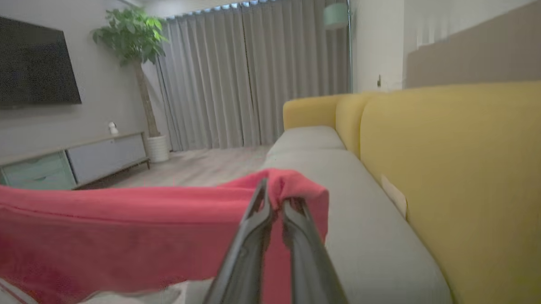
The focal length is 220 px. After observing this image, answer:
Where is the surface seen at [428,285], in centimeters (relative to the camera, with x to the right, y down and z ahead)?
(30.5, 25.7, 40.2)

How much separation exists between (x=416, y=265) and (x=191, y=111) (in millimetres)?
3902

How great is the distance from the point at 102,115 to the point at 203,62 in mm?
1653

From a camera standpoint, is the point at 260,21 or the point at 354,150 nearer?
the point at 354,150

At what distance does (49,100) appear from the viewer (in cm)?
208.0

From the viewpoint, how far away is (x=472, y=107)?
438 mm

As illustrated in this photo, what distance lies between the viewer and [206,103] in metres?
3.776

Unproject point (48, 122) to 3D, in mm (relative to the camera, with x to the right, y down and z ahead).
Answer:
(-2106, -282, 2117)

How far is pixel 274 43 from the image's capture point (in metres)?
3.414

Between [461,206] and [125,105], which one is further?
[125,105]

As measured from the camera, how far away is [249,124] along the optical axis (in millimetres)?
3740

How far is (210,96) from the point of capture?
3741 millimetres

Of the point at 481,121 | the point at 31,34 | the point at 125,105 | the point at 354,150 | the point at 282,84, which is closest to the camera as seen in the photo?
the point at 481,121

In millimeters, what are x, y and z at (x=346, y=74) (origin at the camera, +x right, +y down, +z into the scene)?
(1114, -1139, 3342)

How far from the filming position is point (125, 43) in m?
2.830

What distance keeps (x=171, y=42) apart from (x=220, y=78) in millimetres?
959

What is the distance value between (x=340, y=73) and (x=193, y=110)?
2.417 meters

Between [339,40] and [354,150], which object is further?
[339,40]

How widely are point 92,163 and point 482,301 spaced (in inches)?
108.05

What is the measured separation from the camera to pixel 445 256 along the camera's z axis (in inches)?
17.90

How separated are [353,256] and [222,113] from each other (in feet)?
11.654

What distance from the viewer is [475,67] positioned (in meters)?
0.796

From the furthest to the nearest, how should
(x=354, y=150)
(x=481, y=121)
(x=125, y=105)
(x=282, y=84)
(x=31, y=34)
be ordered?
1. (x=282, y=84)
2. (x=125, y=105)
3. (x=31, y=34)
4. (x=354, y=150)
5. (x=481, y=121)
